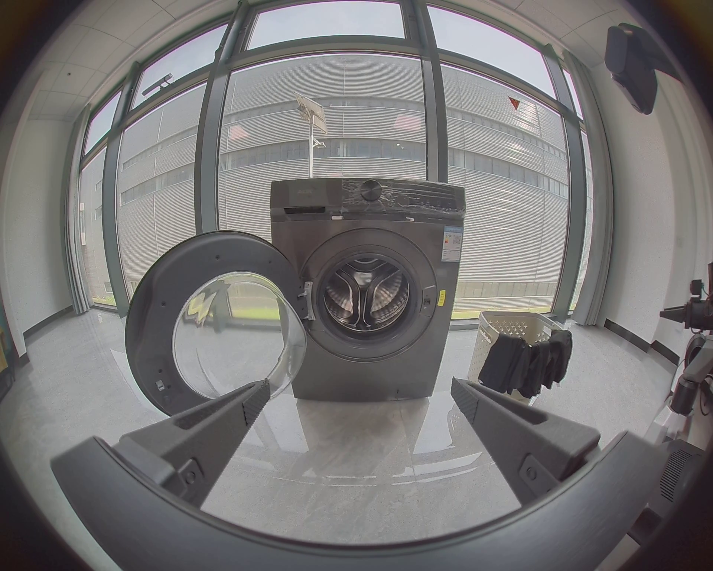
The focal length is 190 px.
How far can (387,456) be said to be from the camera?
0.502 meters

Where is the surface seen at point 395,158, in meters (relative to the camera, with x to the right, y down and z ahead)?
(0.241, -0.773, 1.041)

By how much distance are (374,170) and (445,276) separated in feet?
2.769

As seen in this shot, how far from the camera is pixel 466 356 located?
39.72 inches

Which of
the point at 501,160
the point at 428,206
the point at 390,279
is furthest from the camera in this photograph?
the point at 501,160

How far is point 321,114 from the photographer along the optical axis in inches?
36.91

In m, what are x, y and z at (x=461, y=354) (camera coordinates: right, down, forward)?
(0.627, 0.415, 1.033)

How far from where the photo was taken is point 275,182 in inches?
19.29

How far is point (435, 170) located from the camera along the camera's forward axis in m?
0.958

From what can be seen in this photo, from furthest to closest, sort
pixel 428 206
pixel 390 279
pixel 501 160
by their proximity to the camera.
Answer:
pixel 501 160
pixel 390 279
pixel 428 206

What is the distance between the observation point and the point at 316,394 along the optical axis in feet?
2.321

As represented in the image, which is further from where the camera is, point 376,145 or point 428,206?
point 376,145

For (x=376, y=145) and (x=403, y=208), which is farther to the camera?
(x=376, y=145)

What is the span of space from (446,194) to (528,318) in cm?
77.4

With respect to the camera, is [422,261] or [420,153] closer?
[422,261]

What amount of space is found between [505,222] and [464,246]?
1.312ft

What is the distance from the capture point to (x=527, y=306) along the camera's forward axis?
4.491 ft

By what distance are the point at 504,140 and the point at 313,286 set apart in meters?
1.607

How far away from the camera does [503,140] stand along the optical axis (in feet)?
3.132

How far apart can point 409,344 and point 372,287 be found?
0.244 m

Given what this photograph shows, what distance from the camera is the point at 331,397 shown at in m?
0.712

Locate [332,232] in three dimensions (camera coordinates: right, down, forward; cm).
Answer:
(-6.5, -14.6, 53.0)

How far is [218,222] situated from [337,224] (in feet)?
3.685
